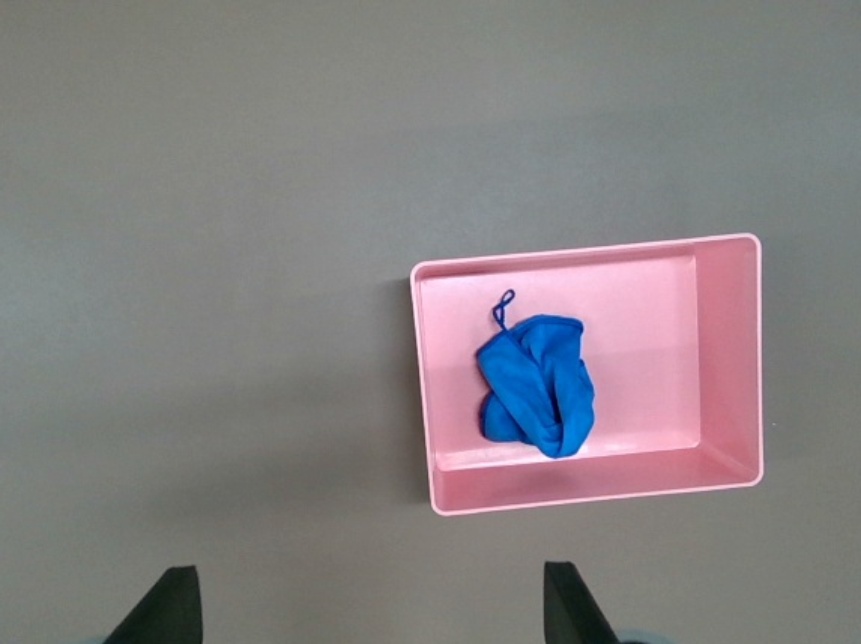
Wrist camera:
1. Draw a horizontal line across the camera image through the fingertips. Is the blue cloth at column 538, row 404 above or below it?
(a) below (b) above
(b) above
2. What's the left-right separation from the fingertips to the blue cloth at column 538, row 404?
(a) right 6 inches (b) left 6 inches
(a) right 6 inches
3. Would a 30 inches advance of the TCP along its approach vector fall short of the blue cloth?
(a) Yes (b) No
(b) No
